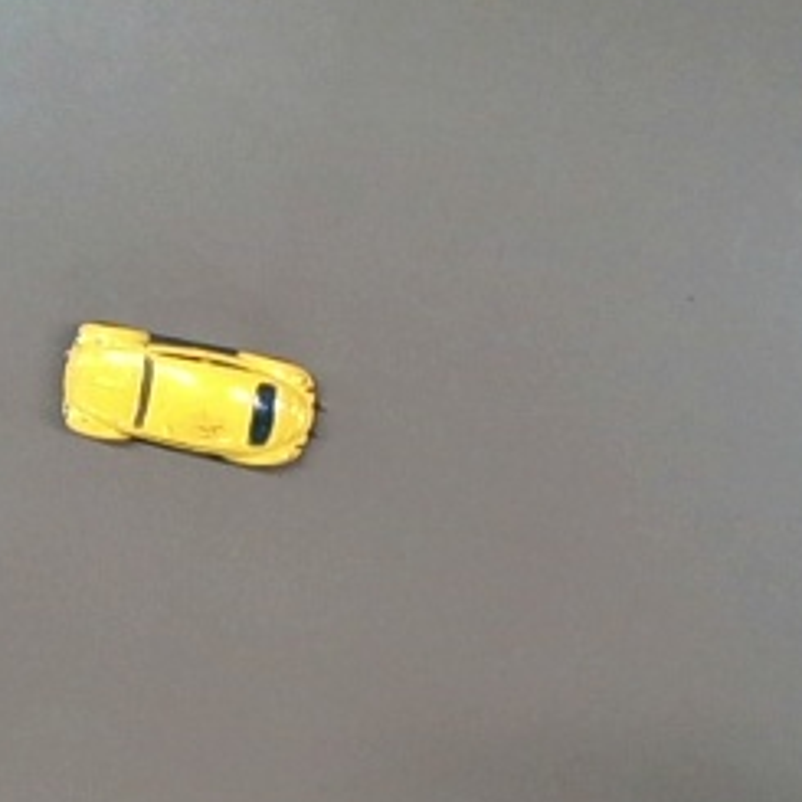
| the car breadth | 4.2 centimeters |
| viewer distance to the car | 52.3 centimeters |
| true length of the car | 10.8 centimeters |
